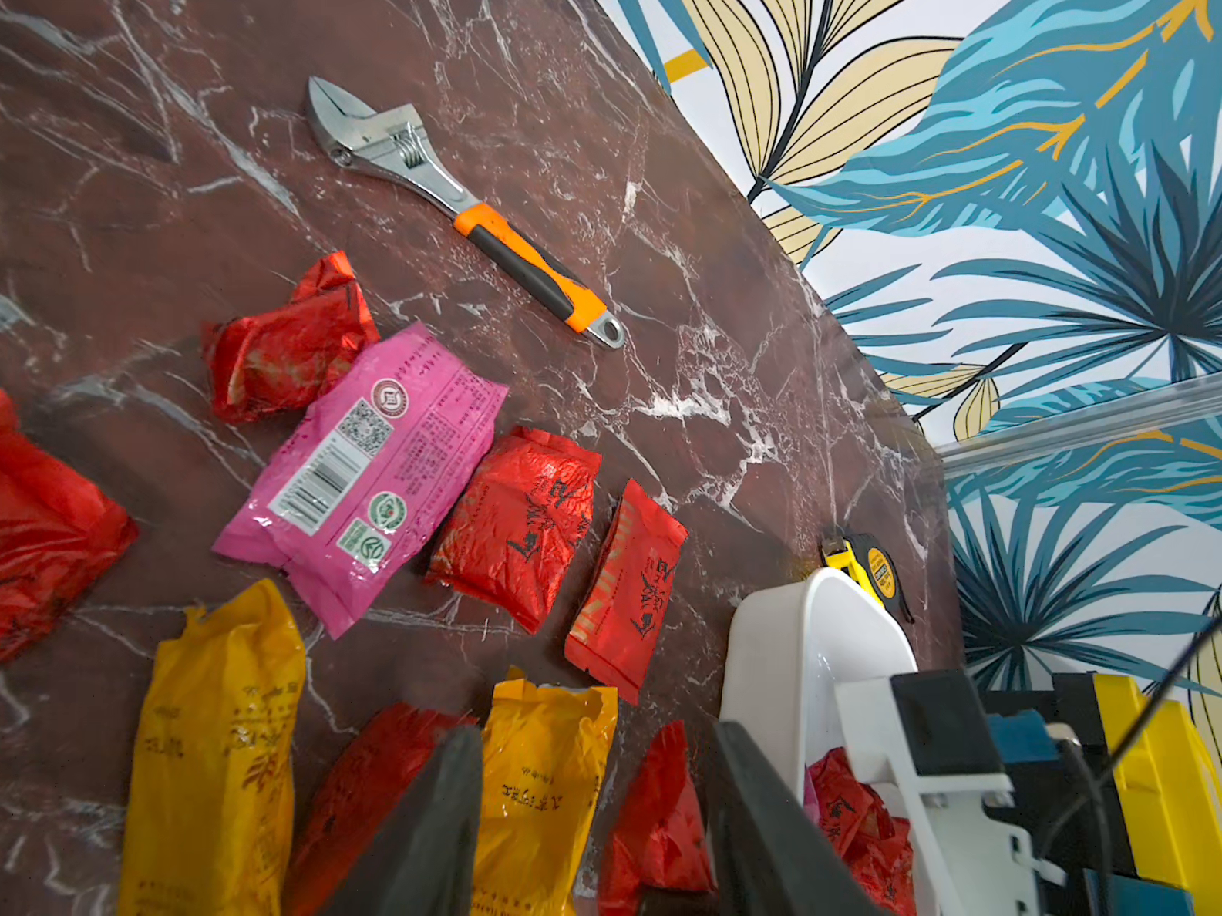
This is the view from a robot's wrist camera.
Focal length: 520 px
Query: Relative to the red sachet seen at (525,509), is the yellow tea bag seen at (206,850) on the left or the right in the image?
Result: left
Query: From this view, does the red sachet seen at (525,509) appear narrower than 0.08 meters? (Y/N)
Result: Y
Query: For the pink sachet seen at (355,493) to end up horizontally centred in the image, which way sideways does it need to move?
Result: right
